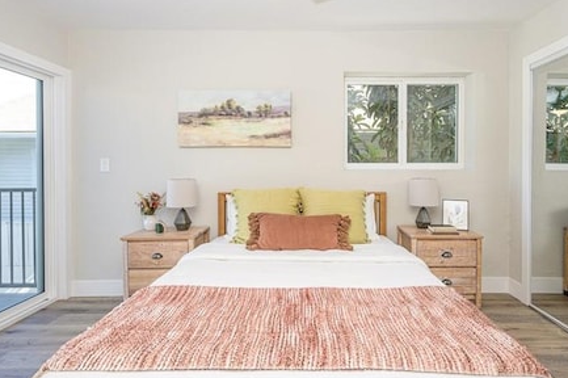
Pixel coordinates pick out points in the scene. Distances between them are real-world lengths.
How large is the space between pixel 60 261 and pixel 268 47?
2674 mm

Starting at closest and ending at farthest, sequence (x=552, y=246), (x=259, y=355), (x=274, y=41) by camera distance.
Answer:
1. (x=259, y=355)
2. (x=552, y=246)
3. (x=274, y=41)

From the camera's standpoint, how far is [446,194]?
11.7 ft

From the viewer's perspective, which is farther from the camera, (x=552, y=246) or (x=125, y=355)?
(x=552, y=246)

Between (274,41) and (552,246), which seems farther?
(274,41)

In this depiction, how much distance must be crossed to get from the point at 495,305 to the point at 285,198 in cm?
201

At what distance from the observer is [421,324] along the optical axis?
1.51 meters

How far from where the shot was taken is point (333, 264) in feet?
8.09

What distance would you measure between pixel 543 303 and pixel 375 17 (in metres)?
2.71

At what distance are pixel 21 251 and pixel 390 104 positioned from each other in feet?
11.5

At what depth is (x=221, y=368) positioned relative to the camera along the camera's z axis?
1.27m

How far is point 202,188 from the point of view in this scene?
3655mm

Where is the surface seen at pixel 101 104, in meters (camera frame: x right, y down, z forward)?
(-1.65, -0.78, 3.65)

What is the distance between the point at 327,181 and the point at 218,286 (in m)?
1.78

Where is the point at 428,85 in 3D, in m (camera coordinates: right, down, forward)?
(1.39, -0.99, 3.63)

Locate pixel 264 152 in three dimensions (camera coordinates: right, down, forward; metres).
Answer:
(-0.17, -0.34, 3.58)

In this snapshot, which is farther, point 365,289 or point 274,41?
point 274,41

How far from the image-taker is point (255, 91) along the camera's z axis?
3.53 meters

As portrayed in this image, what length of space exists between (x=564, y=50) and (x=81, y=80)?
401 centimetres

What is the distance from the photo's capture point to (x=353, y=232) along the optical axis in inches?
119

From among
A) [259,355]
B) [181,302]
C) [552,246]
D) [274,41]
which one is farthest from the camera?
[274,41]

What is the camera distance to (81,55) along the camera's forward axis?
364cm

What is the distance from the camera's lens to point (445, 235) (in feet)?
10.2
